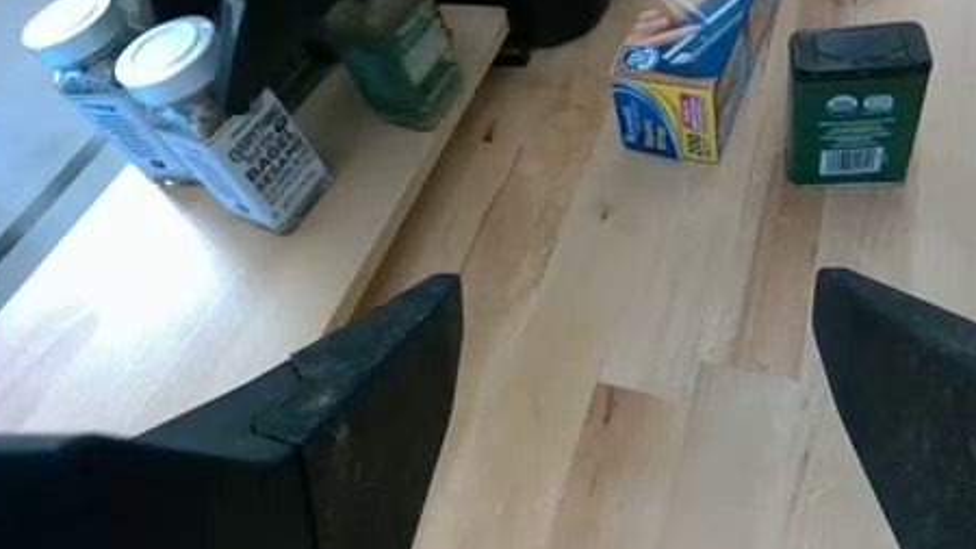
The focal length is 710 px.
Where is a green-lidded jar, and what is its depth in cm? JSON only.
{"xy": [857, 66], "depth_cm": 30.4}
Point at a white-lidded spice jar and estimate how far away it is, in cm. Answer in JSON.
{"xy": [254, 163], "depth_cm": 34.2}
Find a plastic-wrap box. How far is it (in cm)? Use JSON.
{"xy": [688, 57], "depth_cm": 36.4}
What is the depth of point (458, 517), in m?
0.299
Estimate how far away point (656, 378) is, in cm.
32.0
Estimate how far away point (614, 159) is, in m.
0.408
